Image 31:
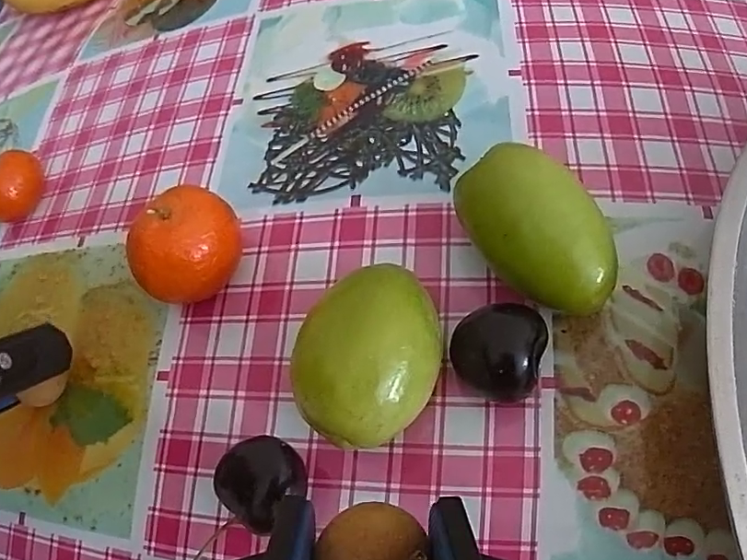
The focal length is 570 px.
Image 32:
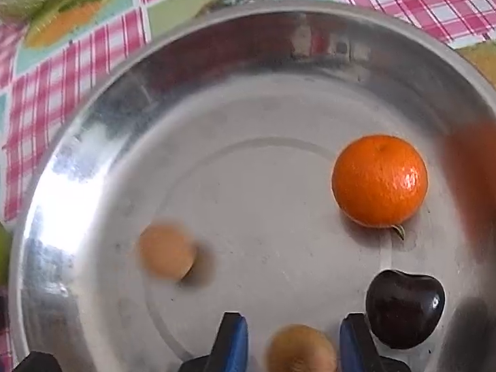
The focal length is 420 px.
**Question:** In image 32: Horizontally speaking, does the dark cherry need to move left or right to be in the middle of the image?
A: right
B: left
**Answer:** B

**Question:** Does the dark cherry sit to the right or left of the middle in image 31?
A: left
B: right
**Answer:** B

